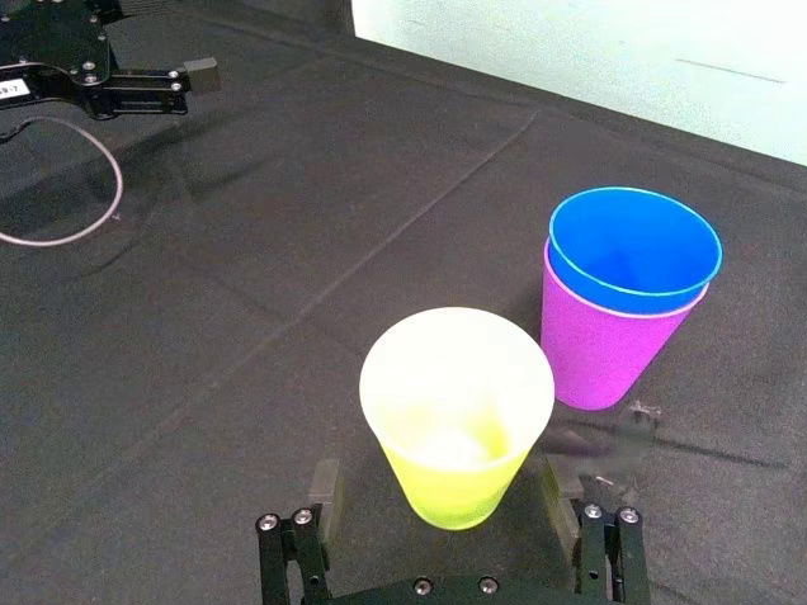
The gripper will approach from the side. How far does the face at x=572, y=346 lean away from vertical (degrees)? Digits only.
7
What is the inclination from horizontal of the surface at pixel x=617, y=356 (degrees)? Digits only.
82
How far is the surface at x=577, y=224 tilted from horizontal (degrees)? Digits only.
81
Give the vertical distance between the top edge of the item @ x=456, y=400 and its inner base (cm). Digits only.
7.2
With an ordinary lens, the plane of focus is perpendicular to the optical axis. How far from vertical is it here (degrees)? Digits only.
47
